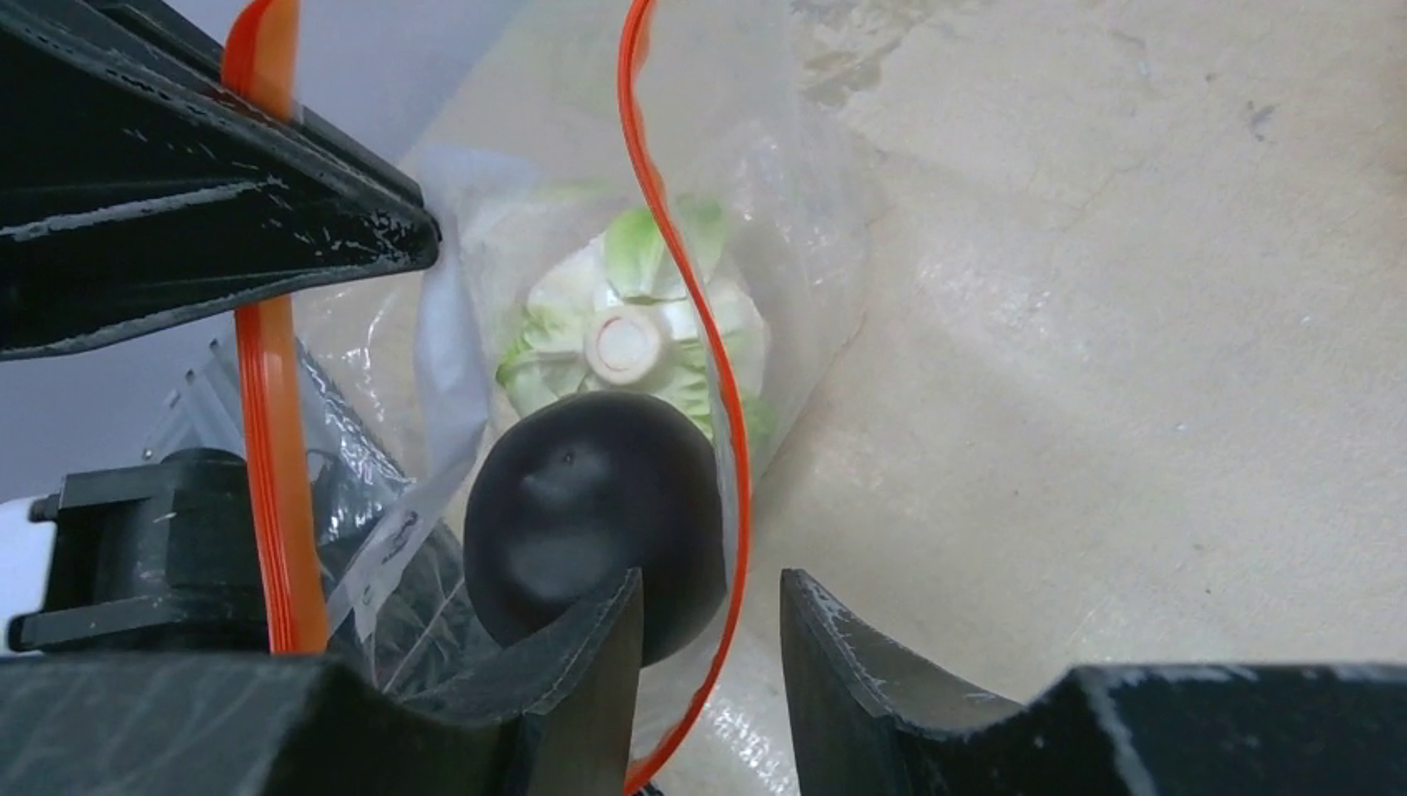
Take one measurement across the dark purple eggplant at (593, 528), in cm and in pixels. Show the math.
True size ≈ 6.4 cm
Opposite edges: (463, 528), (722, 528)
Size in pixels = 722 - 463 = 259 px
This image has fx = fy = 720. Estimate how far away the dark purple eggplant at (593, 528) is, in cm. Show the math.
Depth = focal length * true size / size in pixels = 720 * 6.4 / 259 = 17.8 cm
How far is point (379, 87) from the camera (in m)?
0.527
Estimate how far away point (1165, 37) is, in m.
0.316
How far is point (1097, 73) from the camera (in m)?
0.325
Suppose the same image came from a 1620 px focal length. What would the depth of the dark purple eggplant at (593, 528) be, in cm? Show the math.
Depth = focal length * true size / size in pixels = 1620 * 6.4 / 259 = 40.0 cm
